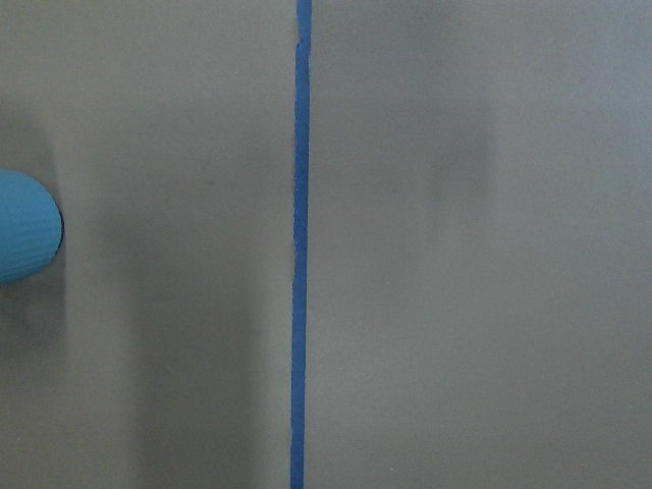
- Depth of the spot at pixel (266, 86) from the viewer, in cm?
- 31.4cm
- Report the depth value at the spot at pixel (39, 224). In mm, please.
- 301mm
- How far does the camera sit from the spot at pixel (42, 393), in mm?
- 342mm
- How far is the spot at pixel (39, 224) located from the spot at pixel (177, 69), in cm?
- 13.5cm
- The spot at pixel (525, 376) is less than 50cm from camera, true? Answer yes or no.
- Yes
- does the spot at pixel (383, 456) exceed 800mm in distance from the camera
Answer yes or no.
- No
